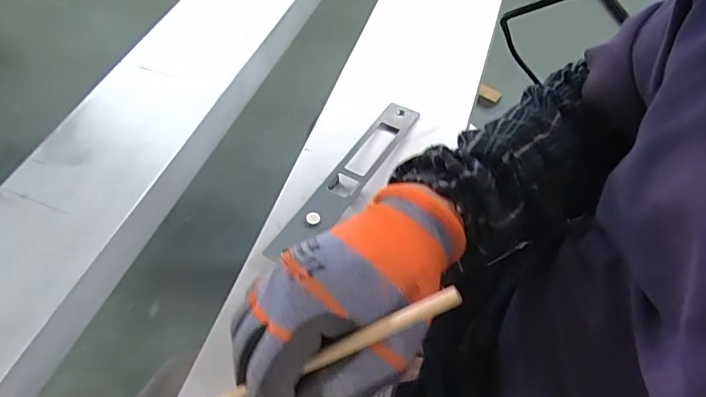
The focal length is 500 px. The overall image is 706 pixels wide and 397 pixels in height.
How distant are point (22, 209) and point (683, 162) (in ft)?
1.766

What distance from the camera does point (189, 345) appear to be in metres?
1.125

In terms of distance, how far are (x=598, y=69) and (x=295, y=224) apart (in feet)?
0.869

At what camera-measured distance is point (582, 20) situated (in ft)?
4.323

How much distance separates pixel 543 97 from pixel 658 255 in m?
0.167

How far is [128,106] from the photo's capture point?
0.612 meters

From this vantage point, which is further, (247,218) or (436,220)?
(247,218)

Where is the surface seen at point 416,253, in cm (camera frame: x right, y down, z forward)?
(3.5, 3.0, 27.6)

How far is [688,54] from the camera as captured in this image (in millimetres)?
261

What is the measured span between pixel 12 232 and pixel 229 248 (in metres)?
0.721

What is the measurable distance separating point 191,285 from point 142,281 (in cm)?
11.7

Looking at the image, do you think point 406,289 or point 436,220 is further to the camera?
point 436,220

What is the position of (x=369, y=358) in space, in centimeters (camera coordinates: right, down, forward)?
(0.8, 8.1, 25.5)

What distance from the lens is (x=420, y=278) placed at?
0.272 metres

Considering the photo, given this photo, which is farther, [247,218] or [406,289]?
[247,218]

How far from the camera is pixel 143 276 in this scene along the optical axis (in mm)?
1056

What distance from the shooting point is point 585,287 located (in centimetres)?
31.1

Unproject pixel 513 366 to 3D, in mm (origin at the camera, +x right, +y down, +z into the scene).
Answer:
(106, 111, 336)

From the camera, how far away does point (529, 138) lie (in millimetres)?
360

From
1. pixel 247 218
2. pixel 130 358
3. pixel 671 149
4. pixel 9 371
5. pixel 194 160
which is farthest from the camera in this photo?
pixel 247 218

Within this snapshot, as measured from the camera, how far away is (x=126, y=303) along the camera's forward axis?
1.037m

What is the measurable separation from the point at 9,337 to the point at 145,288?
65.6cm

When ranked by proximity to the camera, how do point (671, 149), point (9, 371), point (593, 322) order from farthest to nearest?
1. point (9, 371)
2. point (593, 322)
3. point (671, 149)
